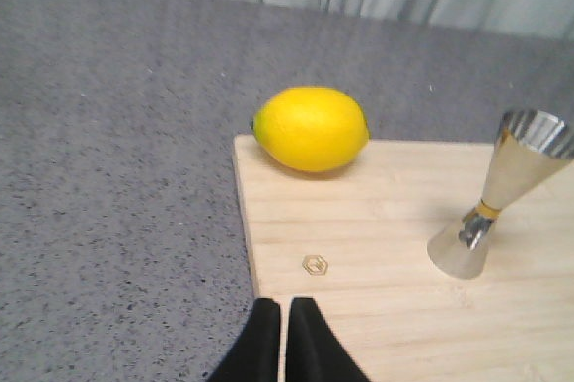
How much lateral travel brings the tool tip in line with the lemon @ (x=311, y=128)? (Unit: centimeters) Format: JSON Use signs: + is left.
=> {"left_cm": -2}
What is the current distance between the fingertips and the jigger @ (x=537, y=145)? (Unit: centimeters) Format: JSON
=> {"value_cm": 24}
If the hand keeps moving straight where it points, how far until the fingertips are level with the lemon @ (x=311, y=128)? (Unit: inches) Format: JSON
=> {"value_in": 10}
